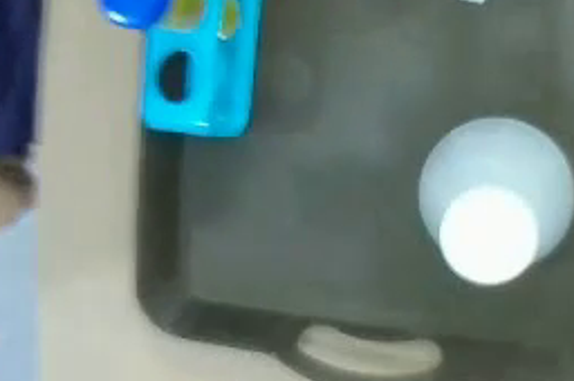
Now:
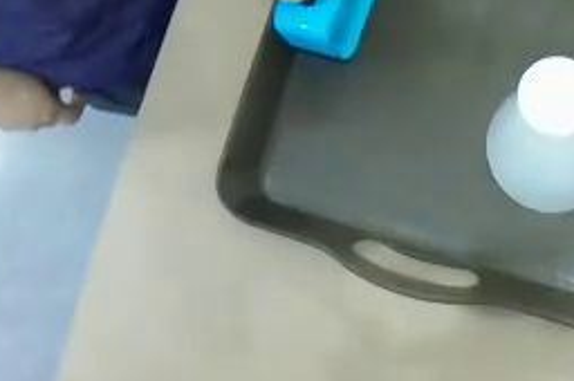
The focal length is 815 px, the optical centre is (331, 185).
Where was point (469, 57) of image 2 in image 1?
[380, 101]
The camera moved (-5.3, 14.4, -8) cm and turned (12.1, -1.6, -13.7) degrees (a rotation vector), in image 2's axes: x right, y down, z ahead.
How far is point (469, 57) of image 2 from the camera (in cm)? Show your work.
Match in image 1: (380, 101)
Lens distortion: small
Corrected for the turn = (380, 101) rotated by (-12.1, 1.6, 13.7) degrees = (401, 289)
Disparity in y = 289 − 57 = 232 px
Pixels from centre = 289 − 185 = 104 px
Depth = (focal length × move down − pixels from centre × move ahead) / disparity = (815 × 14.4 − 104 × (-8)) / 232 = (11736 − (-832)) / 232 = 12568 / 232 = 54.2 cm
